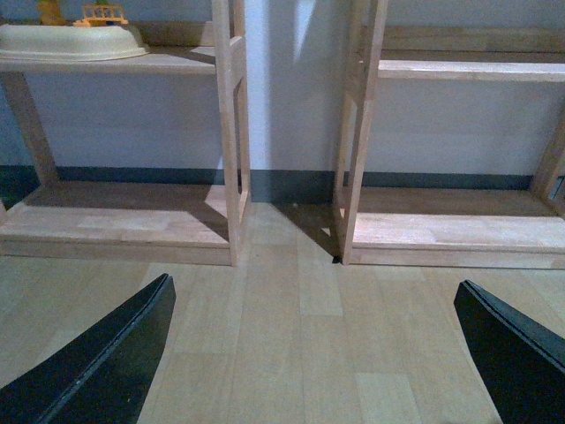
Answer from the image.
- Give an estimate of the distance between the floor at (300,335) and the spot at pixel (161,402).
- The actual distance between the floor at (300,335) and the spot at pixel (161,402) is close to 27.7 cm.
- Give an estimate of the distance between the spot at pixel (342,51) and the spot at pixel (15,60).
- The actual distance between the spot at pixel (342,51) and the spot at pixel (15,60) is close to 70.0 cm.
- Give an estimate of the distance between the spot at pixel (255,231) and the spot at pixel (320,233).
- The actual distance between the spot at pixel (255,231) and the spot at pixel (320,233) is close to 18.7 cm.
